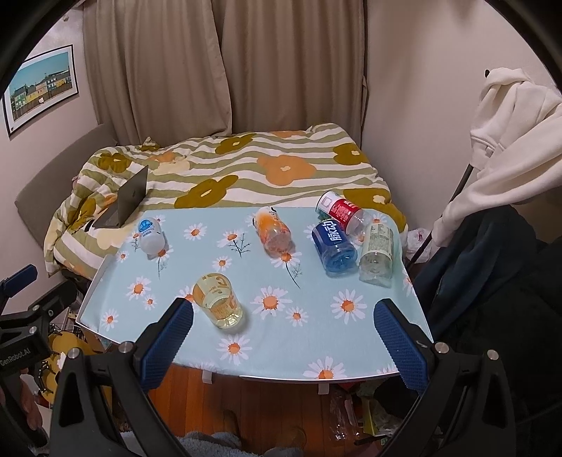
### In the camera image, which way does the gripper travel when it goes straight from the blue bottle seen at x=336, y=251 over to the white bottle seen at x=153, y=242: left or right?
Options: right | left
left

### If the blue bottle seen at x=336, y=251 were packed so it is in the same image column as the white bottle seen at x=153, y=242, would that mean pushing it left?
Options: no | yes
yes

